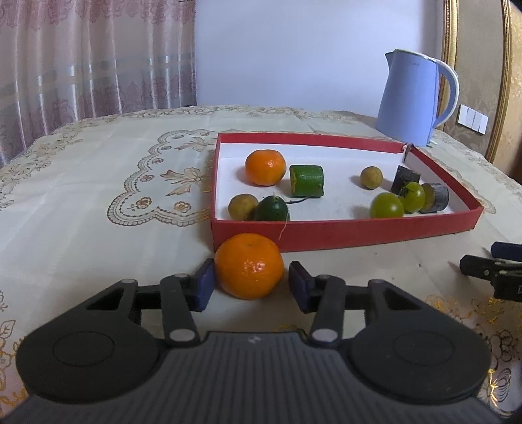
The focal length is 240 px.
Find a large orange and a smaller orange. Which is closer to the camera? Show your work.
Large orange: pixel (249, 261), depth: about 13.6 cm
Smaller orange: pixel (265, 167), depth: about 24.7 cm
Comparison: 13.6 < 24.7
Closer: large orange
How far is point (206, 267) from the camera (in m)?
0.131
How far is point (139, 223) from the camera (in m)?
0.204
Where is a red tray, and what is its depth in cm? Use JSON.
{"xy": [350, 155], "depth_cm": 34.0}
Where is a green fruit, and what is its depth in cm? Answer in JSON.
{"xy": [387, 205], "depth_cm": 19.4}
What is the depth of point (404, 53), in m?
0.399
